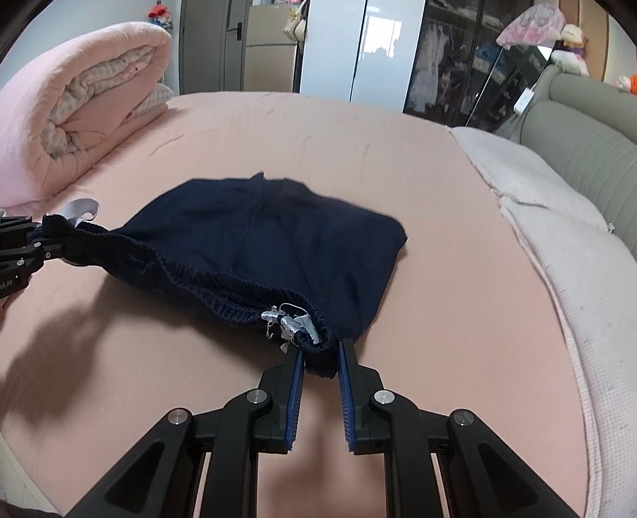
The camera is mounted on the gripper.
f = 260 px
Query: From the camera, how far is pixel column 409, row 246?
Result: Looks like 28.2 cm.
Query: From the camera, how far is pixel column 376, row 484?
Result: Looks like 11.3 cm.
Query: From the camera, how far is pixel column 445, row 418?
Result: Looks like 6.3 cm.
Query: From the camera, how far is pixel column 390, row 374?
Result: Looks like 17.5 cm.
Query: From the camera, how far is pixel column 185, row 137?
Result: Looks like 52.8 cm.
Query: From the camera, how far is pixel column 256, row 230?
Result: Looks like 27.1 cm.
